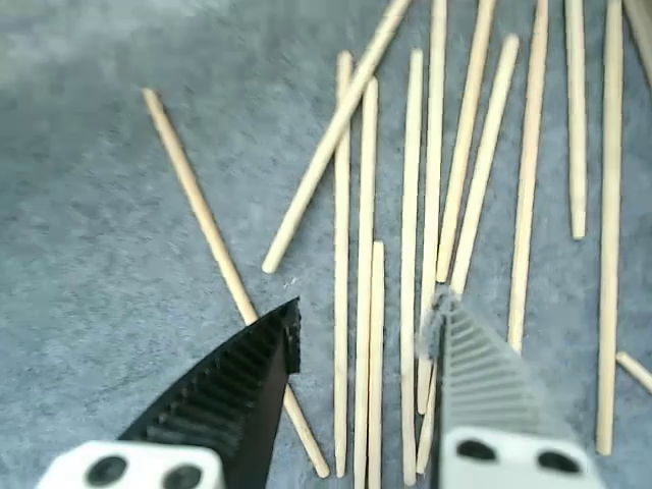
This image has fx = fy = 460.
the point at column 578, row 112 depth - 16.6 centimeters
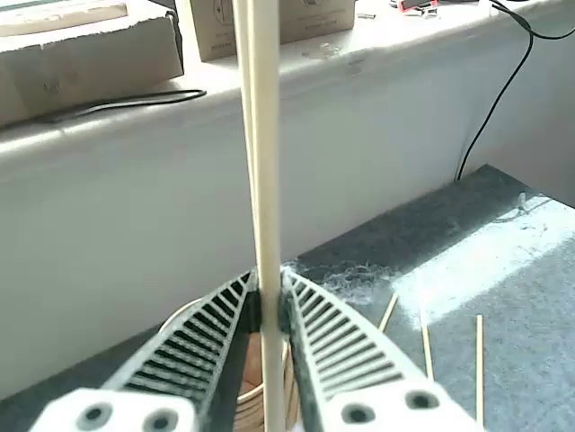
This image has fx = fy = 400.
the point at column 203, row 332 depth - 10.1 centimeters
